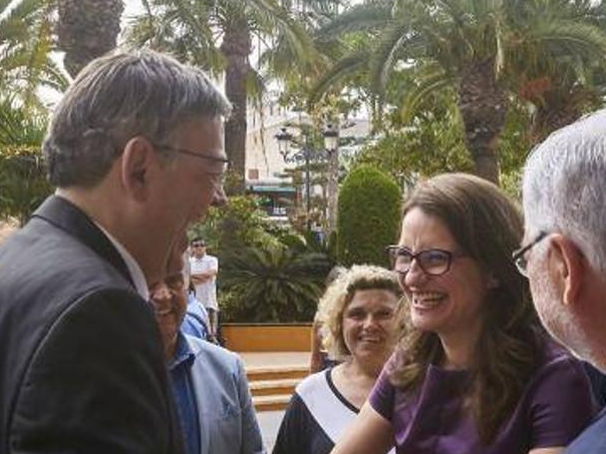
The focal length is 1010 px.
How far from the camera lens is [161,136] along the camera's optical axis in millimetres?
1779

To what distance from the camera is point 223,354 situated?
353 cm

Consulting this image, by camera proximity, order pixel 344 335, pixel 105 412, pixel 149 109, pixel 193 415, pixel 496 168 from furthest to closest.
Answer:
pixel 496 168 > pixel 344 335 > pixel 193 415 > pixel 149 109 > pixel 105 412

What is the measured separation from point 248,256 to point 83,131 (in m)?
19.3

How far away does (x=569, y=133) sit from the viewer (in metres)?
1.55

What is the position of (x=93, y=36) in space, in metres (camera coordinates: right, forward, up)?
(-3.81, 18.54, 3.48)

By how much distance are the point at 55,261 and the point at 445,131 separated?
3004 centimetres

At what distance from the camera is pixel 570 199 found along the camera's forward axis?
4.88ft

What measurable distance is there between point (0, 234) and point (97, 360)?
4.93ft

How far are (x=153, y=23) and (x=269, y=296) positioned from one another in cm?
601

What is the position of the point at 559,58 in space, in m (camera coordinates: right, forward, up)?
(5.47, 21.40, 3.59)

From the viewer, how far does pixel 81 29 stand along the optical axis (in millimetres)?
18478

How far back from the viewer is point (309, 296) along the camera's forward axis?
20820 mm

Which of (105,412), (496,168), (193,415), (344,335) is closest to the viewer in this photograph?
(105,412)

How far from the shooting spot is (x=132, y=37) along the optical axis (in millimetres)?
23226

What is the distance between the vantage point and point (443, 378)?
246 cm

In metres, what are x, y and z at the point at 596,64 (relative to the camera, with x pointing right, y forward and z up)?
(6.12, 20.92, 3.39)

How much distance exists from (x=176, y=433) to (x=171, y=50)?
21.8 m

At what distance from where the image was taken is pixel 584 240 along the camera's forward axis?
1.46 meters

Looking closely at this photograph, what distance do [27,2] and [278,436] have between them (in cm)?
2384

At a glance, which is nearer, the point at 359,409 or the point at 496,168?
the point at 359,409

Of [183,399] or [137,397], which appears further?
[183,399]
